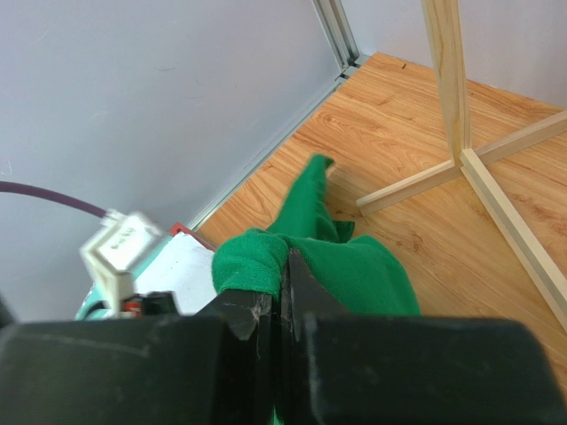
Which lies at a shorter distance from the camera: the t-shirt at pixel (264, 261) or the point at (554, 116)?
the t-shirt at pixel (264, 261)
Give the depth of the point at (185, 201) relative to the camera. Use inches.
~26.7 inches
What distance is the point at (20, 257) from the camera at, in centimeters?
~56.1 centimeters
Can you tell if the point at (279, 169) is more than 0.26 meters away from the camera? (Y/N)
Y
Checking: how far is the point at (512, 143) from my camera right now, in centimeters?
~43.9 centimeters
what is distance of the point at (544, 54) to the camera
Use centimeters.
~41.7 centimeters
